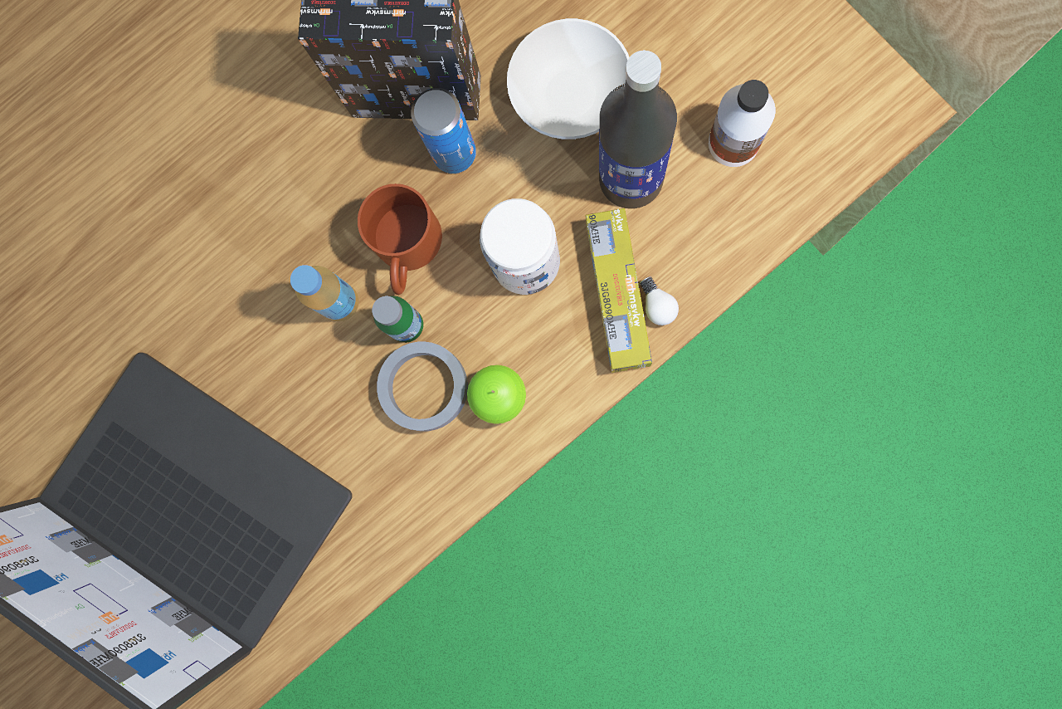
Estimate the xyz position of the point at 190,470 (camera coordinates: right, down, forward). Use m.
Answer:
(-0.395, 0.134, 1.071)

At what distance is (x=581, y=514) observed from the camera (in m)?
1.84

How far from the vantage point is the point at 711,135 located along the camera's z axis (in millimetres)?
1057

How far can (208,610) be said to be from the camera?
104.9 cm

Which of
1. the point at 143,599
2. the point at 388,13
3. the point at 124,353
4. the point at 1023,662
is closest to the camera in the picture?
the point at 388,13

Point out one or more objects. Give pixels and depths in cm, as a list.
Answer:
- jar (520,246): 95.0 cm
- bottle (635,134): 87.6 cm

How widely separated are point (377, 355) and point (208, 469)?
0.23 m

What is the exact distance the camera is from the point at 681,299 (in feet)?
3.50

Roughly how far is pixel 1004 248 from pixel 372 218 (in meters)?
1.37

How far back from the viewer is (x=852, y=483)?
1.81 metres

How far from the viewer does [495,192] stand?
43.23 inches

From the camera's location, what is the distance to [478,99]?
43.39 inches

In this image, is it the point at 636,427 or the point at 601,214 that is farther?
the point at 636,427

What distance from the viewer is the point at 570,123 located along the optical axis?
1.10 m

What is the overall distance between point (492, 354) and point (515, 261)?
0.526 feet

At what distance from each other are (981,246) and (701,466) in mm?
714

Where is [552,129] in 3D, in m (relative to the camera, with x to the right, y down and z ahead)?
(0.026, -0.265, 1.084)

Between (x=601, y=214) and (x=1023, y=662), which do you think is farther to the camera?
(x=1023, y=662)
